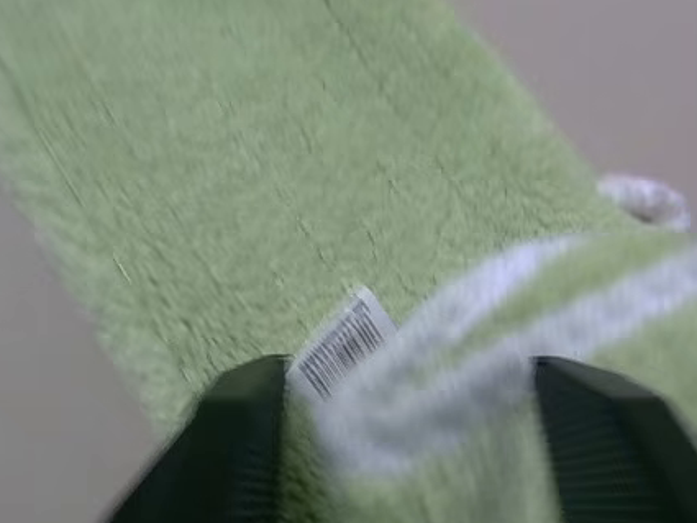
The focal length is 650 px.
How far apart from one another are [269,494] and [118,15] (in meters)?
0.10

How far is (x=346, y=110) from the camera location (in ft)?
0.44

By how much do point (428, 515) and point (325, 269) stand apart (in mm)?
47

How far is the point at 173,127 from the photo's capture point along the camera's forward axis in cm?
12.0

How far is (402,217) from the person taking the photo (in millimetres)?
126

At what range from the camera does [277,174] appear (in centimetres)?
12.3

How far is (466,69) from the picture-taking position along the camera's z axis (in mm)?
149

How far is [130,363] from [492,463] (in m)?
0.06

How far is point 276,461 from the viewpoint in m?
0.08

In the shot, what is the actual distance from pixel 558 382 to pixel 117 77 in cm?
9.5

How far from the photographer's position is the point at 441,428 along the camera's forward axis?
0.313ft

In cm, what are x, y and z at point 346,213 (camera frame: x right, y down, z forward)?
(0.0, -0.9, 12.3)

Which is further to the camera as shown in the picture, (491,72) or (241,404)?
(491,72)

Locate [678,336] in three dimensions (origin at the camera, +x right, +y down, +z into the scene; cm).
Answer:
(5.7, 1.3, 11.2)

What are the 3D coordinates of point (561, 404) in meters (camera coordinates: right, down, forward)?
(0.028, 0.019, 0.085)

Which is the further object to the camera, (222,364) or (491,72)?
(491,72)

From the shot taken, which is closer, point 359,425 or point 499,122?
point 359,425

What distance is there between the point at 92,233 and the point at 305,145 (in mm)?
43

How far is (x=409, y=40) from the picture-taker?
147 mm

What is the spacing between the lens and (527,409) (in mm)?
99

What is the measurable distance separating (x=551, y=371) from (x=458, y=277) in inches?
1.37
